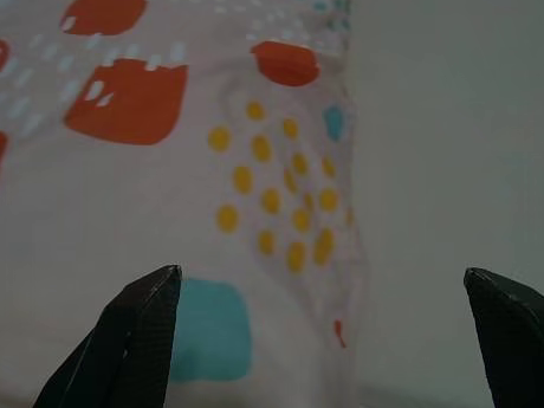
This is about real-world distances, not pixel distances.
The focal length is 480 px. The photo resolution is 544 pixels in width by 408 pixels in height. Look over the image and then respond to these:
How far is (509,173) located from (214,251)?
1.083ft

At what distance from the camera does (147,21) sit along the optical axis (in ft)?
1.056

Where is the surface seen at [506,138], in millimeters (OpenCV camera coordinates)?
(238, -66, 477)

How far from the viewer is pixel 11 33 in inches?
12.46

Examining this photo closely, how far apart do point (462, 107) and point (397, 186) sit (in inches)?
5.76

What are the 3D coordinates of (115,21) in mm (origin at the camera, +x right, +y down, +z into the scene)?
(-104, -121, 321)

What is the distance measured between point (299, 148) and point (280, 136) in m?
0.016

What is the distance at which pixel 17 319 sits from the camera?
0.212 m

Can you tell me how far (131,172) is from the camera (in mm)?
250

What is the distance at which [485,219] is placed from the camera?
411 millimetres

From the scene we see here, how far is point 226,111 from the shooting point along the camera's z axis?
282 millimetres

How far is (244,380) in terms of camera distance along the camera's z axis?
22.7 cm

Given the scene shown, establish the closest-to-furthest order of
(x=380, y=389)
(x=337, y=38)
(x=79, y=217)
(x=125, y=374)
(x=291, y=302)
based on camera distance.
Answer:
(x=125, y=374)
(x=79, y=217)
(x=291, y=302)
(x=380, y=389)
(x=337, y=38)

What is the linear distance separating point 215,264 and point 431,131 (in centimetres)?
31.5

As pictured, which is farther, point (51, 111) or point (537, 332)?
point (51, 111)

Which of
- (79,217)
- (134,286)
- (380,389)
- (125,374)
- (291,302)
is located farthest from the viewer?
(380,389)

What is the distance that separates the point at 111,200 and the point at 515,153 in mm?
394

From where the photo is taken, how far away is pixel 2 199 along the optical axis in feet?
0.781

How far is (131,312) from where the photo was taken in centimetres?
8.5

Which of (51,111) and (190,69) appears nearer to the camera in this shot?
(51,111)

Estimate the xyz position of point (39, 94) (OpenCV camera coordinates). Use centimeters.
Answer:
(-13.3, -6.3, 27.7)

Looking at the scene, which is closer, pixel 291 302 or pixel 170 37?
pixel 291 302

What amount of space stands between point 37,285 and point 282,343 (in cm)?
12.1
